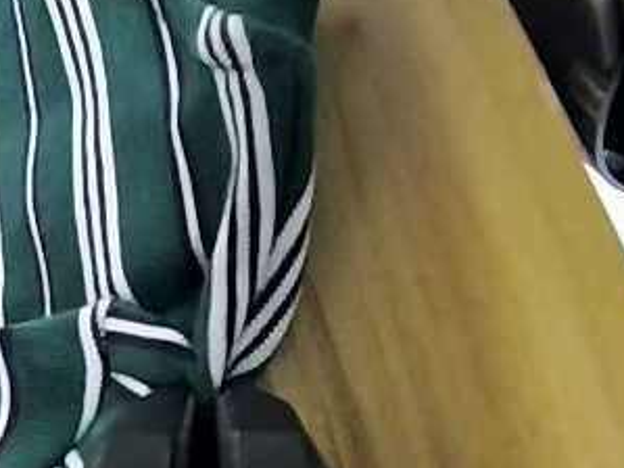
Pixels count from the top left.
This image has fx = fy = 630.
Q1. The surface at (76, 349) vs the surface at (620, 103): is the first one nearer the camera? Return a boolean.
A1. true

Q2. What's the depth to the surface at (30, 151) in inches? Just the number.
A2. 4.7

Q3. The surface at (147, 274) — depth in inches? Just the number.
A3. 3.8

Q4. How far into the scene is the surface at (61, 278), counting from the camera in inches? Just the number.
A4. 4.1

